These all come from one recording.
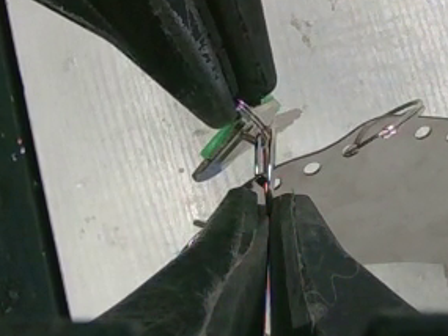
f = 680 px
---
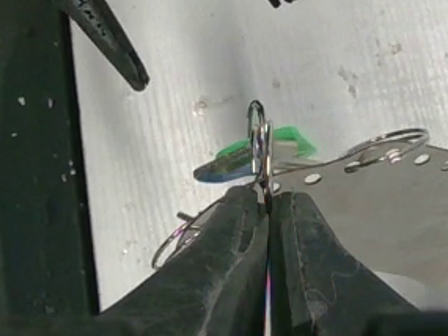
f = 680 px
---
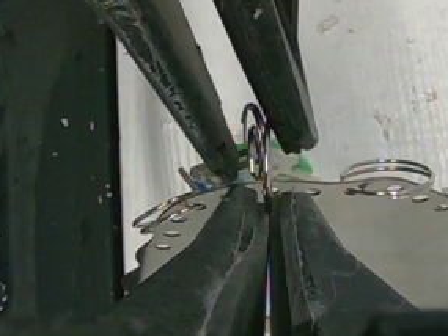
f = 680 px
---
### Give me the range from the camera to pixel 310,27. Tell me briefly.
Roughly 33.5 cm from the viewpoint.

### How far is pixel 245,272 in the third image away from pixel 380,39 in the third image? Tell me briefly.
Roughly 24.9 cm in a straight line.

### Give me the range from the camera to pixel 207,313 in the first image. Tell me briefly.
Somewhere near 8.4 cm.

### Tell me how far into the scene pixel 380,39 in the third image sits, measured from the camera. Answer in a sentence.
The depth is 32.5 cm.

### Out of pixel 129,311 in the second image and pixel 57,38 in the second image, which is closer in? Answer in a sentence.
Pixel 129,311 in the second image is the nearer one.

